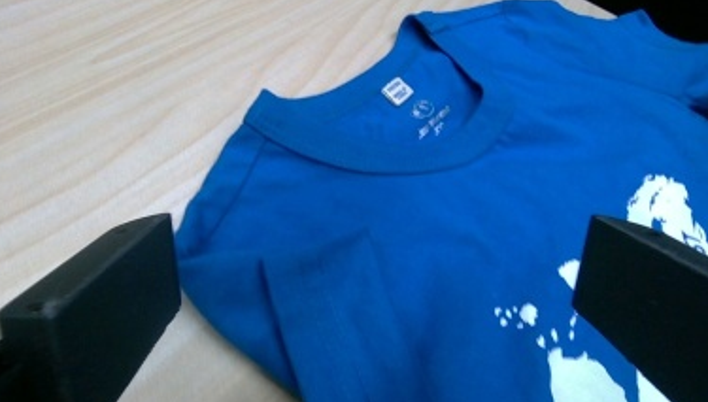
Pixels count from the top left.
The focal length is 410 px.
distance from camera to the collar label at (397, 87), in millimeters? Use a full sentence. The collar label at (397, 87) has a depth from the camera of 214 mm.
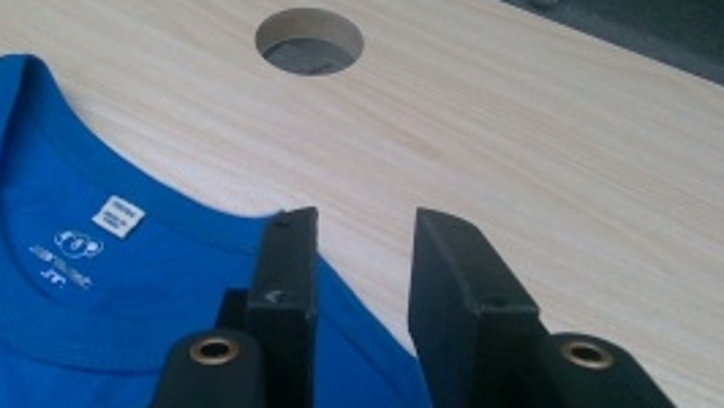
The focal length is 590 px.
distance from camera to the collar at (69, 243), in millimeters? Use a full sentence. The collar at (69, 243) has a depth from the camera of 189 mm.
